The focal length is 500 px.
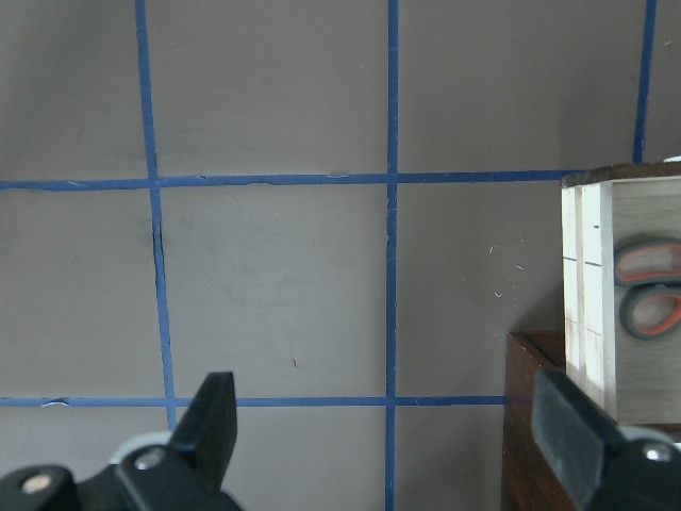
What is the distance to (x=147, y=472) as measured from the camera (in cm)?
9.0

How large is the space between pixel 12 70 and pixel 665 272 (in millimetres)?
608

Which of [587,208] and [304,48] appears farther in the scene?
[304,48]

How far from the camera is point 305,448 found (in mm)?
545

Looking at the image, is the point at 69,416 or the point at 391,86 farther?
the point at 69,416

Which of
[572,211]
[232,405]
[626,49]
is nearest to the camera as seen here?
[232,405]

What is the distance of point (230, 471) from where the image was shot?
1.808 feet

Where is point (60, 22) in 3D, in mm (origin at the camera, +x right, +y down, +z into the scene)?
(-276, -221, 472)

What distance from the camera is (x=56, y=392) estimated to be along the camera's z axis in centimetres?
53.8

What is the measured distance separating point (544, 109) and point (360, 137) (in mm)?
179

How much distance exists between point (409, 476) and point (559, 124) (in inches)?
15.79

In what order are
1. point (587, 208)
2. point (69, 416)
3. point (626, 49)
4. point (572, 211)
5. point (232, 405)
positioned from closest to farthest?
1. point (232, 405)
2. point (587, 208)
3. point (572, 211)
4. point (626, 49)
5. point (69, 416)

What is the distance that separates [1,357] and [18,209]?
0.163 m

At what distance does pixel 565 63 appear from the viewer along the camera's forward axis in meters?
0.471

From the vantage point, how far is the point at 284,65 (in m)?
0.476

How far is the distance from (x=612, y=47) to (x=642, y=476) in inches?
19.07

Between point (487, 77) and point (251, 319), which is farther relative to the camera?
point (251, 319)

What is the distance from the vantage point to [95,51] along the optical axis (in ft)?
1.562

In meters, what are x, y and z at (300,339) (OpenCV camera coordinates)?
(-0.051, 0.089, 0.522)

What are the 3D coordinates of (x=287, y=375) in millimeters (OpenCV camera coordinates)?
(-65, 129, 530)

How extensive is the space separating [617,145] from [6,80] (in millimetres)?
598

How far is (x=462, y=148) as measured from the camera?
486 mm

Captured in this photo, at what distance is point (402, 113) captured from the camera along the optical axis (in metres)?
0.481
